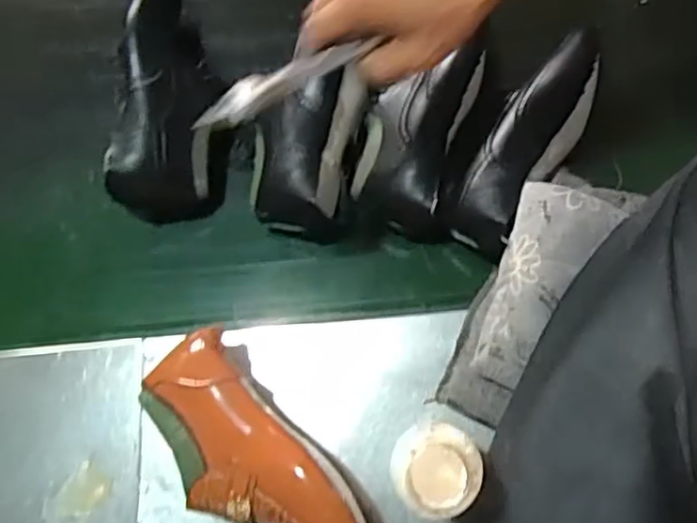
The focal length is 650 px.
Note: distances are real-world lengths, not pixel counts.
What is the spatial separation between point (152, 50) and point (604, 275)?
48.1 centimetres

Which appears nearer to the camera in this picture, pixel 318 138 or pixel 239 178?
pixel 318 138

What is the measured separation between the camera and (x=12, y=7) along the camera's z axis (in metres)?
0.817

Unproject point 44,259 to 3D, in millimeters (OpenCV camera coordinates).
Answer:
(-301, -3, 701)

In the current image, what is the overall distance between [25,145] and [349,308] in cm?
41.1

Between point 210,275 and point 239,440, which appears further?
point 210,275

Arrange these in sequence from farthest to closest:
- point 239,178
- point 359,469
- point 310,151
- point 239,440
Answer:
point 239,178 → point 310,151 → point 359,469 → point 239,440

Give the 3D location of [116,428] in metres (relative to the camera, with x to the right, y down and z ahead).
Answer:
(-0.200, 0.146, 0.607)

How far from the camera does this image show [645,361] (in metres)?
0.401

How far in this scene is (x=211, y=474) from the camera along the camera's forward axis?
0.511 meters

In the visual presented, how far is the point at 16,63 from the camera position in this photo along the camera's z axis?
2.591 feet

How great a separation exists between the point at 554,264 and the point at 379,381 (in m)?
0.187

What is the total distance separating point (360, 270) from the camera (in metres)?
0.649

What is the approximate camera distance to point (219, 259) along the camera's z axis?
677 millimetres

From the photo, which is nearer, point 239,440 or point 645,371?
point 645,371

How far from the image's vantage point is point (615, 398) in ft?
1.338

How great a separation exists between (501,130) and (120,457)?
0.450m

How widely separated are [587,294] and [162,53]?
1.543ft

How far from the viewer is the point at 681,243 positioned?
0.415m

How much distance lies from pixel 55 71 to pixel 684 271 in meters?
0.694

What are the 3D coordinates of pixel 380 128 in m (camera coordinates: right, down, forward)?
(0.033, -0.131, 0.632)

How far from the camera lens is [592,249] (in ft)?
1.756

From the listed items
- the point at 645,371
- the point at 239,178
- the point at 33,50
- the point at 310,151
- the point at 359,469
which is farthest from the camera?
the point at 33,50
